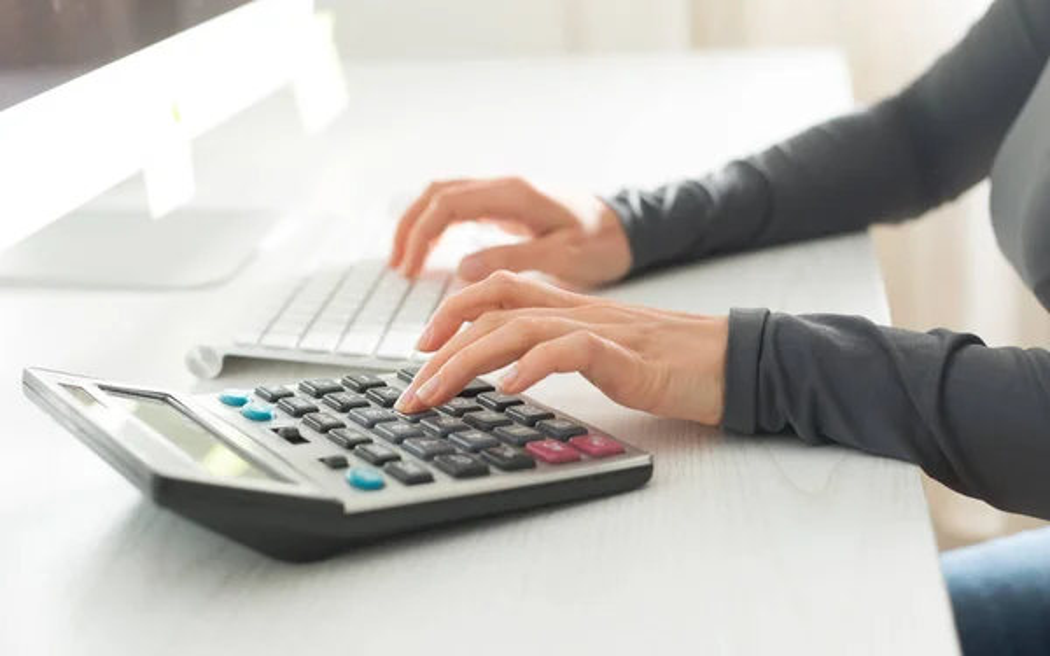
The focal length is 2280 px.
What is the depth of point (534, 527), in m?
0.863
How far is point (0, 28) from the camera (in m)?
0.999
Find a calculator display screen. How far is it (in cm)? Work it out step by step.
Location: (191, 438)
Opposite edges: (107, 390), (284, 481)
Size in the image = √((284 − 107)² + (481 − 390)²) = 199 px
True size ≈ 7.7 cm
Depth = focal length × true size ÷ size in the image = 2280 × 7.7 ÷ 199 = 88.2 cm
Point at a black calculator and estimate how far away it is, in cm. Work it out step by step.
Location: (338, 453)
Opposite edges: (28, 396), (648, 474)
Size in the image = √((648 − 28)² + (474 − 396)²) = 625 px
True size ≈ 23.9 cm
Depth = focal length × true size ÷ size in the image = 2280 × 23.9 ÷ 625 = 87.2 cm
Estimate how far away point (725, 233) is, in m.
1.211
